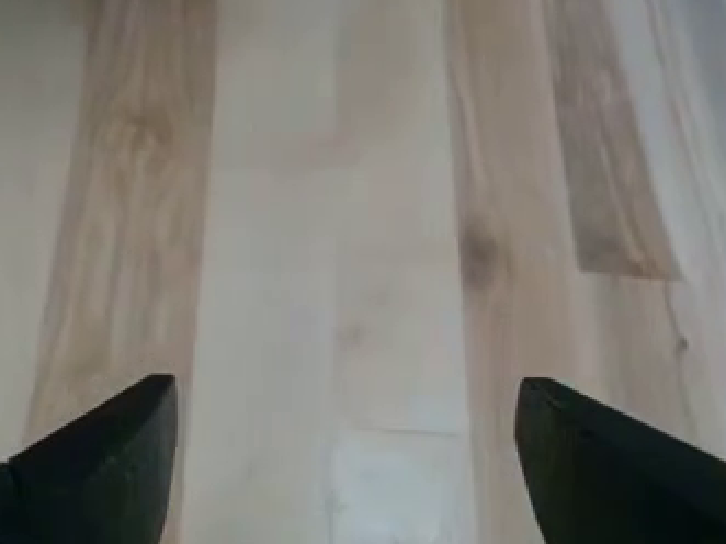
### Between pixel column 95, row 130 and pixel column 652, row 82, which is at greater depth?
pixel column 652, row 82

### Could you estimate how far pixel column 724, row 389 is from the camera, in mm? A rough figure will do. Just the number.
255

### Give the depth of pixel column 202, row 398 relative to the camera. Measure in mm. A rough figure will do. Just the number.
210

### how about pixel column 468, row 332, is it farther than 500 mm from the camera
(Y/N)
N

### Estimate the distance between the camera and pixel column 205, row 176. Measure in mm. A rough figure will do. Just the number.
239

